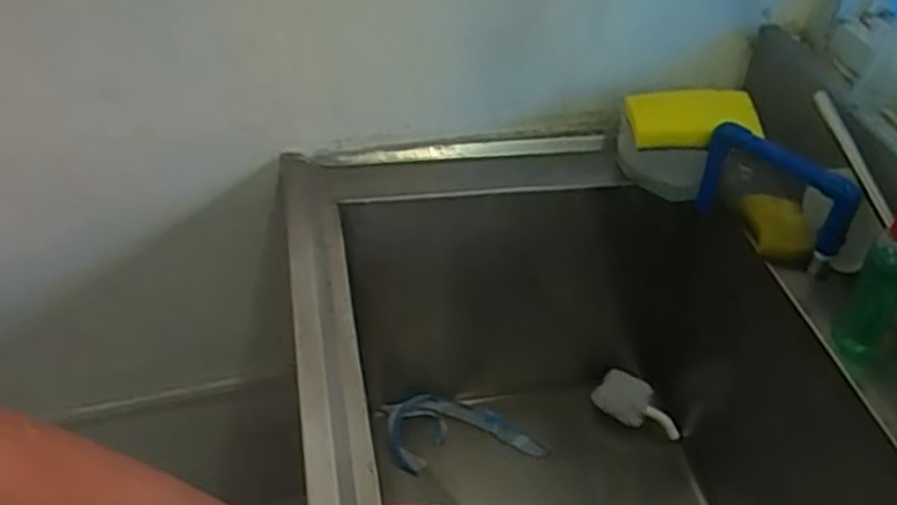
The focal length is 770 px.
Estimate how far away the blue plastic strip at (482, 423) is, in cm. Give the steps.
Edge pixels: (394, 461), (537, 440)
Real size ≈ 21.2 cm
Size in pixels = √((537 − 394)² + (461 − 440)²) = 145 px
Distance from the camera = focal length × real size ÷ size in pixels = 770 × 21.2 ÷ 145 = 112.6 cm
